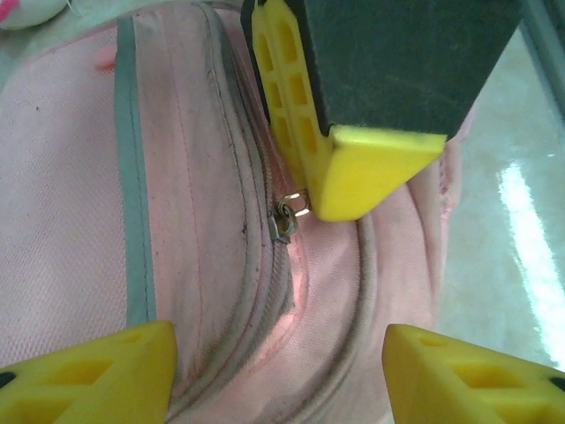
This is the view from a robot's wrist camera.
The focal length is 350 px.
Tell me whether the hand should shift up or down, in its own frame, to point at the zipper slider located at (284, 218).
up
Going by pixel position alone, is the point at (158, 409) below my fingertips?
yes
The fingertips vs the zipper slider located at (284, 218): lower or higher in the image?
lower
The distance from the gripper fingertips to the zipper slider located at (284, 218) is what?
3.8cm
